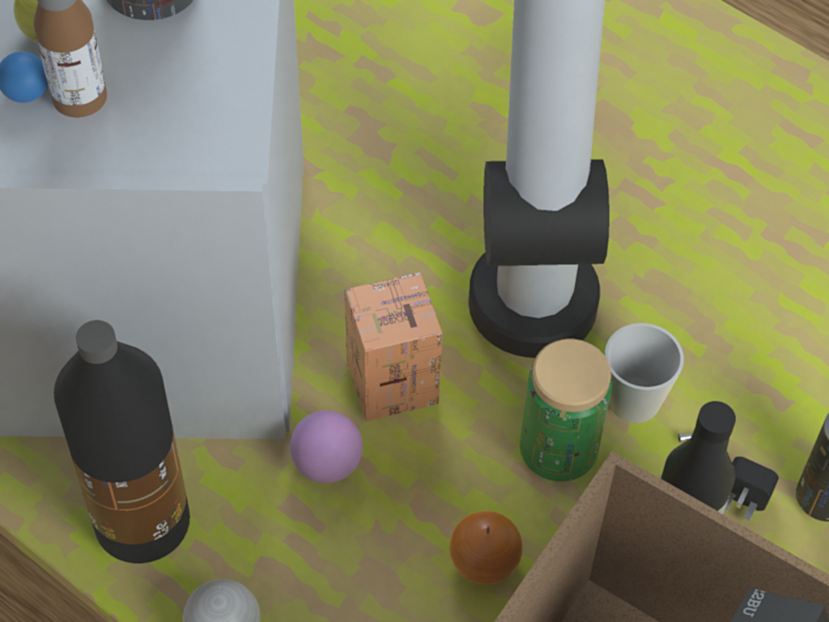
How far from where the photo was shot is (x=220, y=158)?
4.400ft

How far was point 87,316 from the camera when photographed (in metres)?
1.468

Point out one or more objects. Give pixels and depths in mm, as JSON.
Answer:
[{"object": "plug", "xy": [751, 486], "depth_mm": 1579}, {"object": "bottle", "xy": [122, 445], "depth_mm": 1392}]

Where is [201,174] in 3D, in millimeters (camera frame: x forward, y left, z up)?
(1331, 163, 104)

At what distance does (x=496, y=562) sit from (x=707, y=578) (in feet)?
0.628

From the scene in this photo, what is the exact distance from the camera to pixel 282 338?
5.026ft

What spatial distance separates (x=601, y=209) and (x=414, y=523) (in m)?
0.334

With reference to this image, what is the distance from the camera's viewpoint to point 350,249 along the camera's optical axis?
1.766 metres

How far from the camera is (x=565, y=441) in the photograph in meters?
1.553

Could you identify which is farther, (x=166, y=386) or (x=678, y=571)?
(x=166, y=386)

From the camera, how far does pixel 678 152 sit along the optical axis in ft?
6.043

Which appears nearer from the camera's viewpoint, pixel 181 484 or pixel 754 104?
pixel 181 484

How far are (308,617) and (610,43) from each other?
29.63 inches

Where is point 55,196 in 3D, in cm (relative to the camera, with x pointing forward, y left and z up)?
(133.0, 27.4, 8.8)

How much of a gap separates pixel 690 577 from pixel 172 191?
533 mm

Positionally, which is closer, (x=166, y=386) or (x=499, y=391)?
(x=166, y=386)

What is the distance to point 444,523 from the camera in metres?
1.597

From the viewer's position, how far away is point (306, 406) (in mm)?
1663
